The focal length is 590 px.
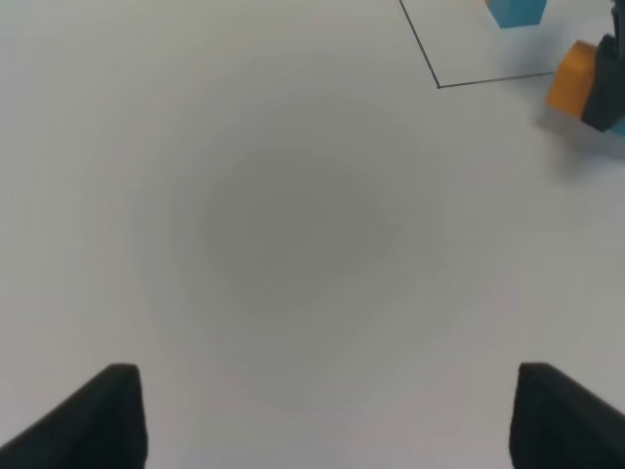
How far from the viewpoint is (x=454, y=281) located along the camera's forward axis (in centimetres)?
39.7

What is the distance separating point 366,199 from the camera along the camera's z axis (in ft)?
1.444

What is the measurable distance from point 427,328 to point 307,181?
147mm

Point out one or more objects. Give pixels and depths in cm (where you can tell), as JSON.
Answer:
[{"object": "blue cube", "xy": [516, 11]}, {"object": "orange cube", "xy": [573, 76], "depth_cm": 42.7}]

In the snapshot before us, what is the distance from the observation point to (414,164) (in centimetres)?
46.0

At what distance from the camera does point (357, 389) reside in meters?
0.355

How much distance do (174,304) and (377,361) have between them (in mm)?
137

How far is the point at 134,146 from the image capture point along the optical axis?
0.479 metres

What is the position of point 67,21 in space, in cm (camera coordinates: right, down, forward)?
(-23.5, -20.3, 57.9)

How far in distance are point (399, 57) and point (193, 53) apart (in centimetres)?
18.7

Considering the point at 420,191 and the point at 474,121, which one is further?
the point at 474,121

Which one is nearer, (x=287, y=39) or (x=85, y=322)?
(x=85, y=322)

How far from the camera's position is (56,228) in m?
0.432

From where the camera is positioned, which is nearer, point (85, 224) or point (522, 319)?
point (522, 319)

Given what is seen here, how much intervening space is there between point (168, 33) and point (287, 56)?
0.119 m

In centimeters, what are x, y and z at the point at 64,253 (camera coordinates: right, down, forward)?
(-17.2, 1.6, 41.9)

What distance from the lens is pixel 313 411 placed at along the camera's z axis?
348 millimetres

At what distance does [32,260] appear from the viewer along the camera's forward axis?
1.363ft
